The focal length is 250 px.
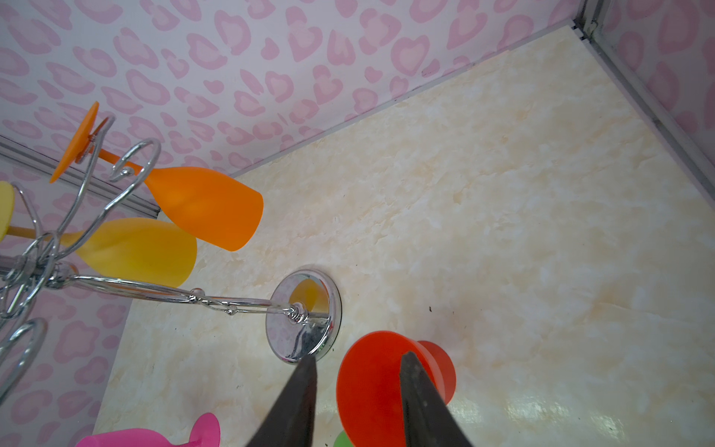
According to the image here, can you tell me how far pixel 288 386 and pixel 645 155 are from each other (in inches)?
18.46

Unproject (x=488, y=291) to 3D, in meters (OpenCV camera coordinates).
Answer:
(0.177, 0.082, 0.332)

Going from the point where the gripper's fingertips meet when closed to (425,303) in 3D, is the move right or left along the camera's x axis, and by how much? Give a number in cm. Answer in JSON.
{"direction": "right", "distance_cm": 10.2}

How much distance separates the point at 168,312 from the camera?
603 millimetres

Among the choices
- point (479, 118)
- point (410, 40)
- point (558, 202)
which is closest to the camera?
point (558, 202)

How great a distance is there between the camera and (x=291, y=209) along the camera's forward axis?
0.550 metres

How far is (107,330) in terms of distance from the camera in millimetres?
688

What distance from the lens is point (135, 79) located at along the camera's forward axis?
0.494 meters

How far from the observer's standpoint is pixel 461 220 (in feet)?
1.251

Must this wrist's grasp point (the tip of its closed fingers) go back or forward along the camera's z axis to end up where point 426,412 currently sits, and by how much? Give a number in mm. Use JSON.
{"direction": "back", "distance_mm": 29}

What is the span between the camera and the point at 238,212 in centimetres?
30.5

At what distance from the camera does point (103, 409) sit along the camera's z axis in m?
0.578

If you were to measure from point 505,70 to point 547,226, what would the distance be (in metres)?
0.281

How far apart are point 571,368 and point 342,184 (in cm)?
42.0

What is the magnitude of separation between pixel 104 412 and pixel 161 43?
755mm

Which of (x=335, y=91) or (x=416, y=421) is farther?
(x=335, y=91)

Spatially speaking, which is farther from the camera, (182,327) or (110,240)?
(182,327)

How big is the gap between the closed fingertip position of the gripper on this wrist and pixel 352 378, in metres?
0.132

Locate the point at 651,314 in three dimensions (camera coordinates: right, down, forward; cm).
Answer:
(31.0, 8.8, 26.1)

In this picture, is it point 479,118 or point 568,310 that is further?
point 479,118

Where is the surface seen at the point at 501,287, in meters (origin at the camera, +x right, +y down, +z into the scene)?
(0.191, 0.077, 0.328)

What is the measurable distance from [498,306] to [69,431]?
97.0 cm

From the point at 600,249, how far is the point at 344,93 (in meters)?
0.497

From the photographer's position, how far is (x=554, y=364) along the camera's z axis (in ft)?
0.915

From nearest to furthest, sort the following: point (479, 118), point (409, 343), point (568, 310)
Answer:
point (409, 343)
point (568, 310)
point (479, 118)

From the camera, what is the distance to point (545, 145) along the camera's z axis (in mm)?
369

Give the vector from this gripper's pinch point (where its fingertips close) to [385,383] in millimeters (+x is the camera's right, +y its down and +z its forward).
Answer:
(25, 67, 104)
